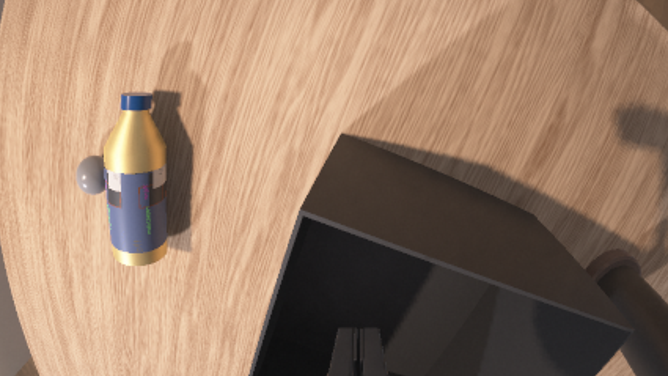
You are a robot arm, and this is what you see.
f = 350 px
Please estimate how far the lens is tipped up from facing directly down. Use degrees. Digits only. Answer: 20
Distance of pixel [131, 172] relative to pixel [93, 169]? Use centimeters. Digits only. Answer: 7.8
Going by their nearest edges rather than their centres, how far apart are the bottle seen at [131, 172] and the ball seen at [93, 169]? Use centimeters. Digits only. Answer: 1.7
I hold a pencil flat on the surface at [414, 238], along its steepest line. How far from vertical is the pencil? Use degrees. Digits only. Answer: 0
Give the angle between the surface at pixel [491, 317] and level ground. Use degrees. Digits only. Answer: 90
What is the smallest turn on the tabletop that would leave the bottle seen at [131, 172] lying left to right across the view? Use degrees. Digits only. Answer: 79
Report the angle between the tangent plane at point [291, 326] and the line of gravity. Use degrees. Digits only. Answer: 90
